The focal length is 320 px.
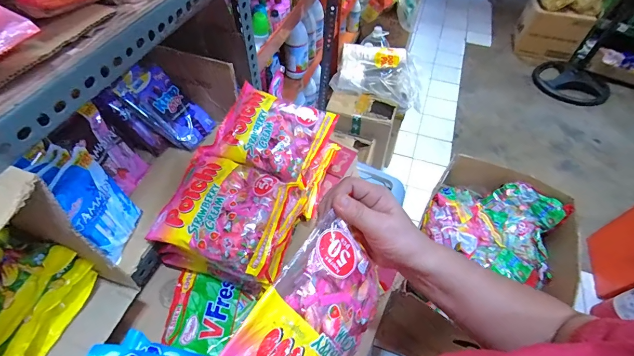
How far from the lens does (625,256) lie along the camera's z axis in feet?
4.66

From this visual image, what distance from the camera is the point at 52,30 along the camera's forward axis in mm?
296

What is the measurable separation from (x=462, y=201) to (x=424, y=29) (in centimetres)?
201.8

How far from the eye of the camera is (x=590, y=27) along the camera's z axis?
207.6 centimetres

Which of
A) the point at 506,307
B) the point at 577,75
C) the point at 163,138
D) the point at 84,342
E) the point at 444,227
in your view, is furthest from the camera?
the point at 577,75

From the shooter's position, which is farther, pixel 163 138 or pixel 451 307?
pixel 163 138

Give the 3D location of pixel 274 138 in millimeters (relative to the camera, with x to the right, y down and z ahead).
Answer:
(-71, -65, 535)

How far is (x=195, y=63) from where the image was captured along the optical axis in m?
0.54

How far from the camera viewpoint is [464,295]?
33.1 cm

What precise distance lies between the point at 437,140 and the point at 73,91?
6.028 ft

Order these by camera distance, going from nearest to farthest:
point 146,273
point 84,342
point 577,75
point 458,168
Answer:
point 84,342 < point 146,273 < point 458,168 < point 577,75

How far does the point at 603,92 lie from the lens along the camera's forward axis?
2098 millimetres

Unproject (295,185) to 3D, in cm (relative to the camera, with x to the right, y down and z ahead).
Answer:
(-3.4, 1.2, 51.4)

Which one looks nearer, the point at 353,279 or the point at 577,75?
the point at 353,279

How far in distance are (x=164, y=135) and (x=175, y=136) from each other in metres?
0.02

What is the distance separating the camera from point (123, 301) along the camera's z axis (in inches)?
16.80

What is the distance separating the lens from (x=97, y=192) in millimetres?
414

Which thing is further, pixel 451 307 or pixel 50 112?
pixel 451 307

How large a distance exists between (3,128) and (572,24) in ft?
9.38

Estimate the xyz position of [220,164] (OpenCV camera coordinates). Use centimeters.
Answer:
(-15.3, -2.2, 51.3)

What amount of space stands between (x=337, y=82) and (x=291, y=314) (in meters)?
1.26

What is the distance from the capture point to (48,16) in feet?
0.97

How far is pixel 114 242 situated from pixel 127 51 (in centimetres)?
25.5
